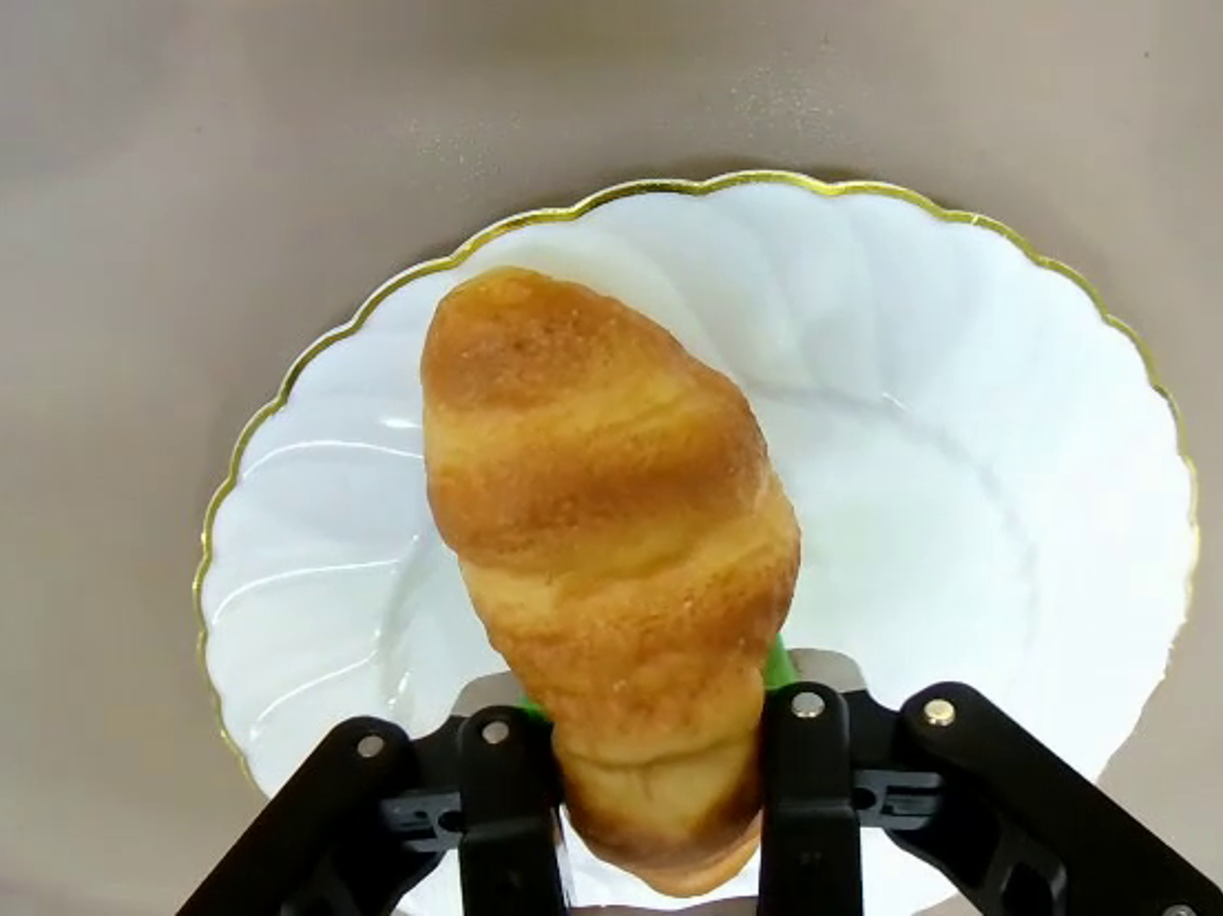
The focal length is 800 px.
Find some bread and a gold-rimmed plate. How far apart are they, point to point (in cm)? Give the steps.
Bread: pixel (613, 538), depth ≈ 10.4 cm
Gold-rimmed plate: pixel (978, 450), depth ≈ 13.9 cm
Difference across the image ≈ 7.0 cm
Depth difference = 13.9 - 10.4 = 3.5 cm
Total distance = √(difference across the image² + depth difference²) = √(7.0² + 3.5²) = 7.8 cm
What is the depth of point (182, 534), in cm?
15.8
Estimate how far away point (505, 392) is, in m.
0.102
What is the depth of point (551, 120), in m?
0.126
